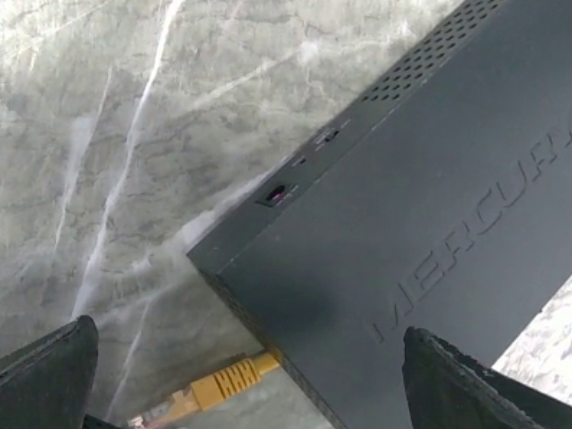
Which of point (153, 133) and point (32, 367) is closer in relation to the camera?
point (32, 367)

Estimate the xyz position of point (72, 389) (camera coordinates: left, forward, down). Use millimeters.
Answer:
(50, 127, 41)

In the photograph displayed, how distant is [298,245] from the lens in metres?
0.153

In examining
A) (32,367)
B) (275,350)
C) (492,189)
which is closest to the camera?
(32,367)

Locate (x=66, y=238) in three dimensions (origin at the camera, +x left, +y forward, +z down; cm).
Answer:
(6.0, 15.3, 0.7)

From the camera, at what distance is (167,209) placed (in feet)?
0.541

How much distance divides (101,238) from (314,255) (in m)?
0.060

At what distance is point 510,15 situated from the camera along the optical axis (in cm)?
17.6

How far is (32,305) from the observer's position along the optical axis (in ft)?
0.499

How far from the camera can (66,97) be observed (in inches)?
5.83

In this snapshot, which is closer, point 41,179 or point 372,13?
point 41,179

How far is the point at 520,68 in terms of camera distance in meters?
0.181

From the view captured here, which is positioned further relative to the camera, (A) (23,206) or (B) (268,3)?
(B) (268,3)

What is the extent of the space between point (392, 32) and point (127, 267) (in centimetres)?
11.2

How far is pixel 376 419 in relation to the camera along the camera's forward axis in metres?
0.174

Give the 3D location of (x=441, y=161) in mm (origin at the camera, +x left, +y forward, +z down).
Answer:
(-46, 172, -15)

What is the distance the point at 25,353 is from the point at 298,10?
12.2 centimetres

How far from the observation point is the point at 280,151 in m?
0.178

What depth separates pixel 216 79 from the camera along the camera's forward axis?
165 millimetres

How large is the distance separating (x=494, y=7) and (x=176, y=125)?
103 mm

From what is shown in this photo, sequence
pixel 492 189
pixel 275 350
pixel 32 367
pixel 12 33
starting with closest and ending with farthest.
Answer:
pixel 32 367 → pixel 12 33 → pixel 275 350 → pixel 492 189

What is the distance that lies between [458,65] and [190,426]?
0.460 feet

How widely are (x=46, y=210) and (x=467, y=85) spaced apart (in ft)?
0.412
